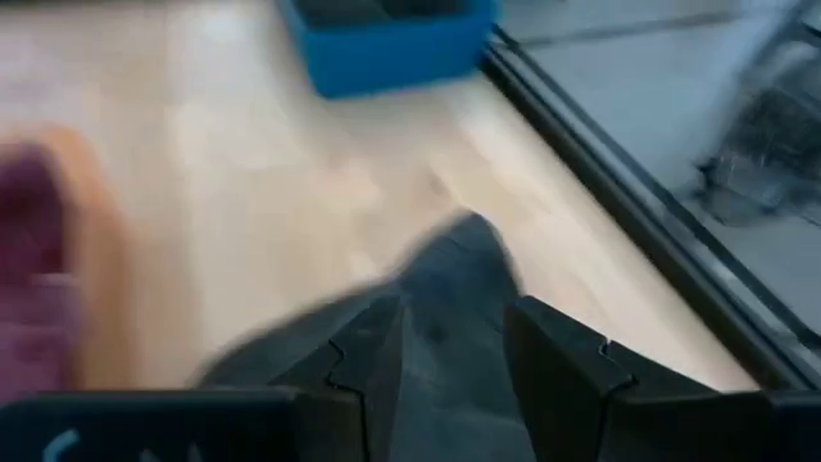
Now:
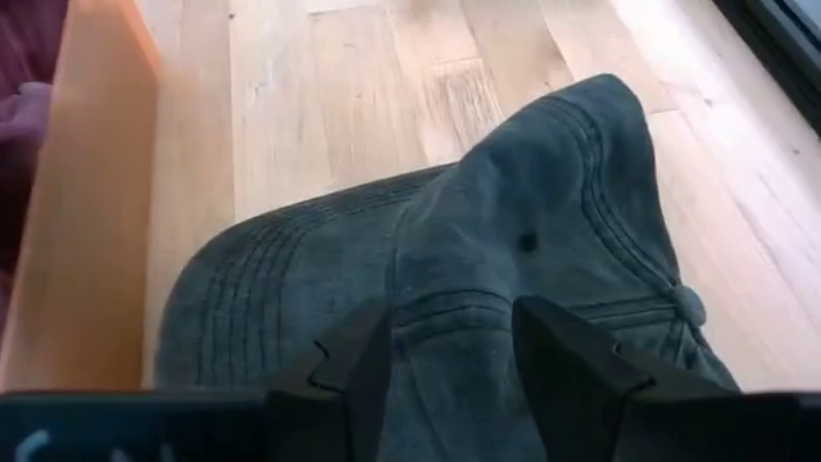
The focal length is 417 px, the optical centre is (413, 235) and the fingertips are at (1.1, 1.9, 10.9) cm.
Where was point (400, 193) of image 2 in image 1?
[347, 301]
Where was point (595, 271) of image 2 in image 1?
[483, 346]
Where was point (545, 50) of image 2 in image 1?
[430, 183]
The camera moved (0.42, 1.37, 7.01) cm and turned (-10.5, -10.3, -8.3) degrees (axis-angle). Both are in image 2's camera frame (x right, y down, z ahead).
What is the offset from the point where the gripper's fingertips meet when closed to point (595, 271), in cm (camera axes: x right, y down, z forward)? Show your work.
In image 1: (483, 346)
Lens distortion: small
With the camera's turn undone = (483, 346) rotated by (10.5, 10.3, 8.3) degrees = (548, 285)
Disparity in x = 548 - 595 = -47 px
Pixels from centre = 548 - 413 = 135 px
Depth = (focal length * move right - pixels from centre * move ahead) / disparity = (417 * 0.42 - 135 * 7.01) / (-47) = (175.14 - 946.35) / (-47) = -771.21 / (-47) = 16.4 cm
Right of the camera = (x - centre x) * depth / focal length = (595 - 413) * 16.4 / 417 = 7.2 cm
Down from the camera = (y - centre y) * depth / focal length = (271 - 235) * 16.4 / 417 = 1.4 cm
Offset = (right, down, depth) - fingertips = (7.2, 1.4, 16.4) - (1.1, 1.9, 10.9) = (6.1, -0.5, 5.5) cm
Between the fingers? no
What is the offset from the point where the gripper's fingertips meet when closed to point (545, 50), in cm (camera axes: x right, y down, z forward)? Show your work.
In image 1: (430, 183)
Lens distortion: small
With the camera's turn undone = (430, 183) rotated by (10.5, 10.3, 8.3) degrees = (522, 109)
Disparity in y = 109 - 50 = 59 px
Pixels from centre = 109 - 235 = -126 px
Depth = (focal length * move down - pixels from centre * move ahead) / disparity = (417 * 1.37 - (-126) * 7.01) / 59 = (571.29 - (-883.26)) / 59 = 1454.55 / 59 = 24.7 cm
Right of the camera = (x - centre x) * depth / focal length = (545 - 413) * 24.7 / 417 = 7.8 cm
Down from the camera = (y - centre y) * depth / focal length = (50 - 235) * 24.7 / 417 = -11.0 cm
Offset = (right, down, depth) - fingertips = (7.8, -11.0, 24.7) - (1.1, 1.9, 10.9) = (6.7, -12.9, 13.8) cm
Between the fingers? no
